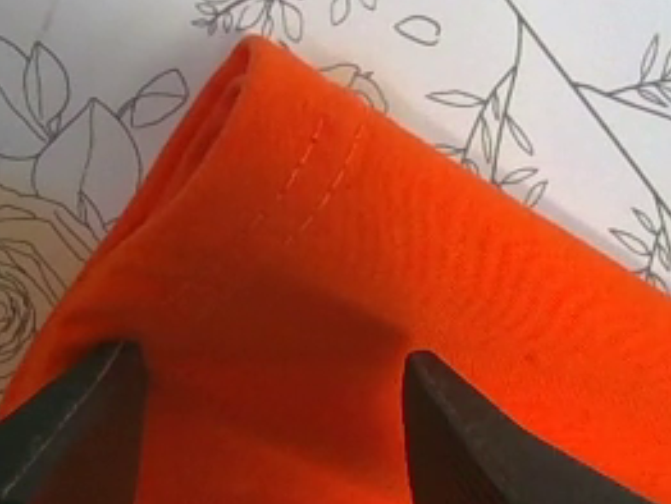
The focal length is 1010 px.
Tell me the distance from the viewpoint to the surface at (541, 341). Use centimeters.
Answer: 15.8 cm
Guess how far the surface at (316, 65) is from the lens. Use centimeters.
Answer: 14.8 cm
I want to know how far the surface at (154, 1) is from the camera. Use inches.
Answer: 5.5 in
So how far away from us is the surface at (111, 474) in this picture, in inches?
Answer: 5.0 in
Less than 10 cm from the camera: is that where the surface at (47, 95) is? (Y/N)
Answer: N
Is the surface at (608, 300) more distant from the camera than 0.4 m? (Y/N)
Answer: N
